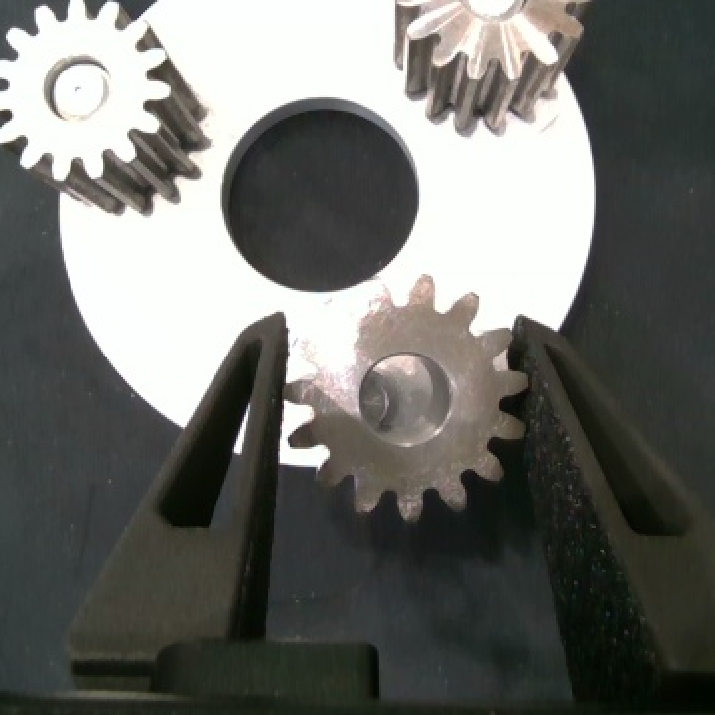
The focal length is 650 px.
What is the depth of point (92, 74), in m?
0.15
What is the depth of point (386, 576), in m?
0.17
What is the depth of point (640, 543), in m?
0.08
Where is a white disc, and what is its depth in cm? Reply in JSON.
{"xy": [279, 58], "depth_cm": 17.4}
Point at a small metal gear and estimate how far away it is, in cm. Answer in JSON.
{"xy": [443, 416], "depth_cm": 10.9}
